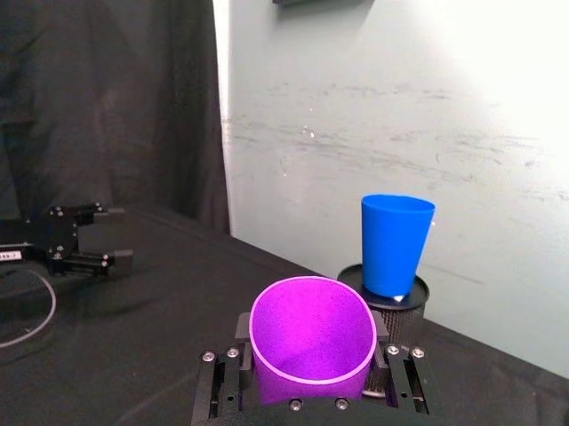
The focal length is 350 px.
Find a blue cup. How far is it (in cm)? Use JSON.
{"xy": [396, 221], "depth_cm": 28.4}
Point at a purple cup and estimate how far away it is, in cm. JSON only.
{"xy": [311, 324], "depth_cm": 16.9}
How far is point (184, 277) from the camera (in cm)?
53.2
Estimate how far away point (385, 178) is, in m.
0.746
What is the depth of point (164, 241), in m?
0.658
